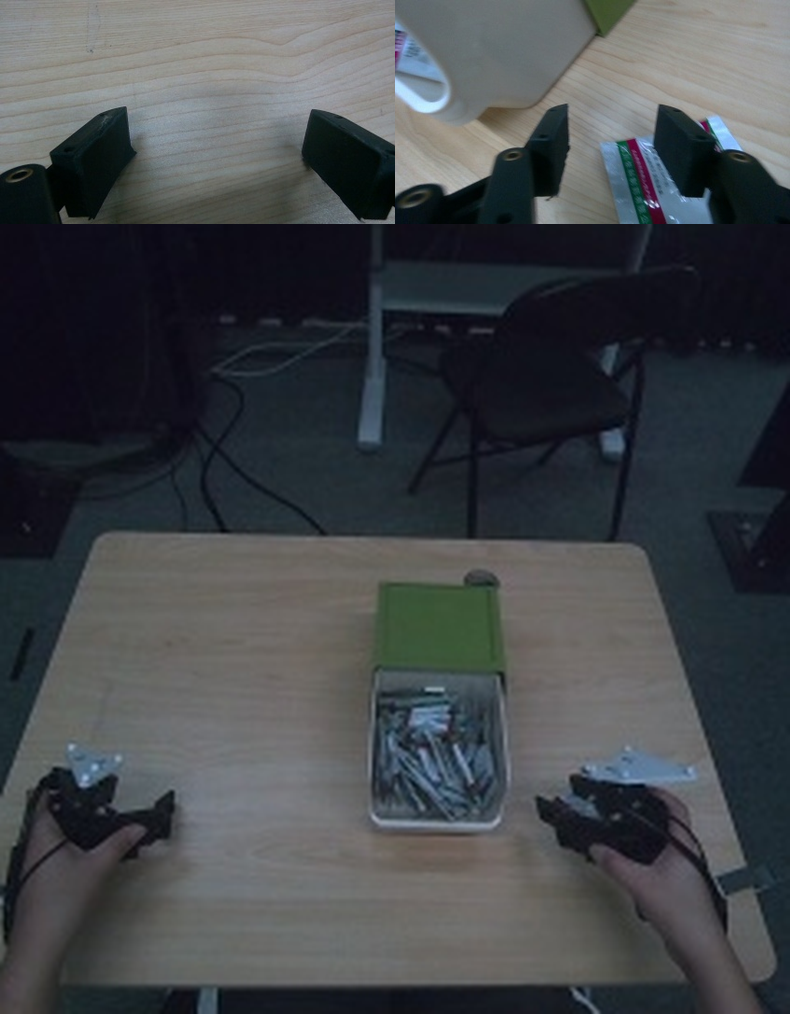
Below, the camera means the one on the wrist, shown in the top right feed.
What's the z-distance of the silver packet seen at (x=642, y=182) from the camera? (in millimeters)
Looks like 118 millimeters.
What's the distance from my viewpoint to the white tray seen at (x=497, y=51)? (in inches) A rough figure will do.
4 inches, roughly.
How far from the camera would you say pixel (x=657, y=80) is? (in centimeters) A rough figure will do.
Pixel (x=657, y=80) sits about 16 centimeters away.
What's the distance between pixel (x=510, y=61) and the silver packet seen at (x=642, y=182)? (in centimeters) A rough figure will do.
~10 centimeters
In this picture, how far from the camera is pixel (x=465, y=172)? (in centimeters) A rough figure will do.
It's about 14 centimeters away.
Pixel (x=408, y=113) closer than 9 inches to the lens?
yep
